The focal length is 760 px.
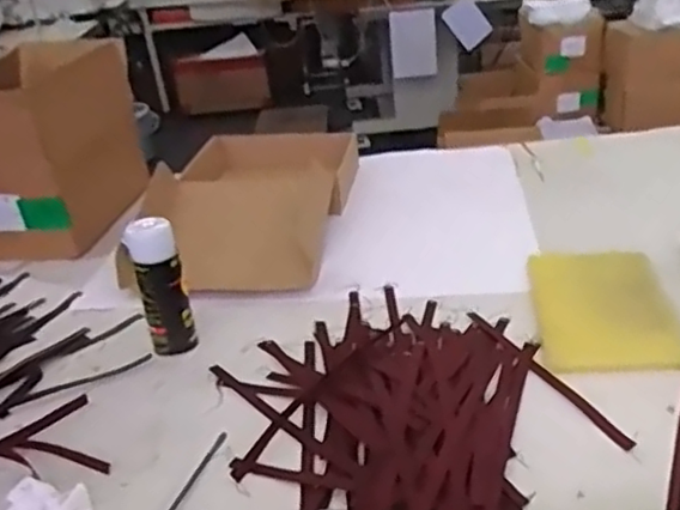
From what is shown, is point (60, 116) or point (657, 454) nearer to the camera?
point (657, 454)

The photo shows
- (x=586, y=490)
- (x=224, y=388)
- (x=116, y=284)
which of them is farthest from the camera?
(x=116, y=284)

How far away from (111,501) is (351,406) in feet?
0.971

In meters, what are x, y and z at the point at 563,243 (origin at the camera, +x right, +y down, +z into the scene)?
(0.407, -0.019, 1.354)

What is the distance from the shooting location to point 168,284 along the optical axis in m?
1.082

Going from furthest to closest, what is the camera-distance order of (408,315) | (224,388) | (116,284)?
(116,284) → (408,315) → (224,388)

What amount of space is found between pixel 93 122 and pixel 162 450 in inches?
28.02

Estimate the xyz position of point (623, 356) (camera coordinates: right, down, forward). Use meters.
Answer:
(0.404, 0.144, 1.042)

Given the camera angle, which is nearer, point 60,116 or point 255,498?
point 255,498

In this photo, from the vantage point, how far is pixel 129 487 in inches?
34.65

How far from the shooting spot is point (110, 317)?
1.242 meters

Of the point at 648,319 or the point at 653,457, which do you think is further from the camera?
the point at 648,319

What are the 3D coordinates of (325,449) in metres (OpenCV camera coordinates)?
(-0.017, 0.236, 0.907)

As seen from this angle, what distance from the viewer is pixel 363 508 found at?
794 mm

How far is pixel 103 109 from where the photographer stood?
4.670ft

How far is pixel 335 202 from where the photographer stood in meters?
1.475

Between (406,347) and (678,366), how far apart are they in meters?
0.373

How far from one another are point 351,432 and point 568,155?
3.352 ft

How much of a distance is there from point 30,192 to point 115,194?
14.8 centimetres

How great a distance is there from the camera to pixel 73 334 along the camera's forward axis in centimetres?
119.8

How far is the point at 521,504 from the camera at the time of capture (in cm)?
77.9

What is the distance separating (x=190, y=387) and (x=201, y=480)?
0.187 metres

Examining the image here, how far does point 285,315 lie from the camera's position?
46.32 inches
